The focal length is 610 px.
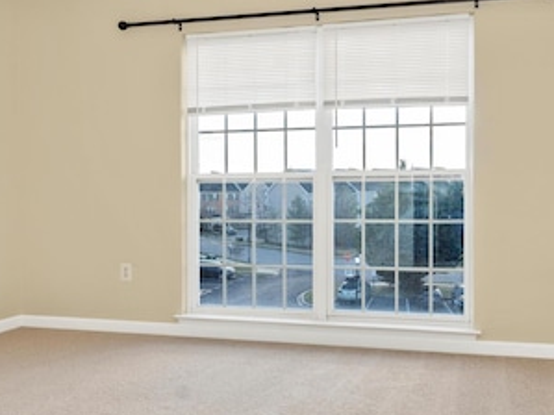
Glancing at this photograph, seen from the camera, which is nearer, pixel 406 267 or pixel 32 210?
pixel 406 267

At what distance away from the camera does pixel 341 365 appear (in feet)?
12.4

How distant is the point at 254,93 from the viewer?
4.42 metres

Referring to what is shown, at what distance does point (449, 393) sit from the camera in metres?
3.23

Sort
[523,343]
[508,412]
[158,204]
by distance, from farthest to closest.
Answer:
[158,204]
[523,343]
[508,412]

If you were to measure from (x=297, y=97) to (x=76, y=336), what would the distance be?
7.90ft

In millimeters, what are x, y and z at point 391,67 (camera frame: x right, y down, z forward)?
(796, -967, 4079)

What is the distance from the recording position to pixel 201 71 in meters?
4.54

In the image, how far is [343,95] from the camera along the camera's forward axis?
4205 millimetres

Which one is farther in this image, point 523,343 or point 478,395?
point 523,343

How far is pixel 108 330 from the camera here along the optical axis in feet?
15.8

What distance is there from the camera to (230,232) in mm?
4637

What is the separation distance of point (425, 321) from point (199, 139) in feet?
6.99

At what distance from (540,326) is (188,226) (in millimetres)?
2570

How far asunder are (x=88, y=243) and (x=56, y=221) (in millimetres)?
328

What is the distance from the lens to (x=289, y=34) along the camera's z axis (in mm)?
4329

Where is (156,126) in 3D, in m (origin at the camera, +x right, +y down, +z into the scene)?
(-0.90, -0.62, 4.63)

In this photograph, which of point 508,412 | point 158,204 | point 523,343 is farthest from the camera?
point 158,204

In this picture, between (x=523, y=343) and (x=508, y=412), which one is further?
(x=523, y=343)

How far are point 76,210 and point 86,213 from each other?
9cm

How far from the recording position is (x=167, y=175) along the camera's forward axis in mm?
4609

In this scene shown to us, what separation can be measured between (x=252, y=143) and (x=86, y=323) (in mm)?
1918

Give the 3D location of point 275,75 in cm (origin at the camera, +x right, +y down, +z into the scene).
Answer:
(-1, -97, 437)
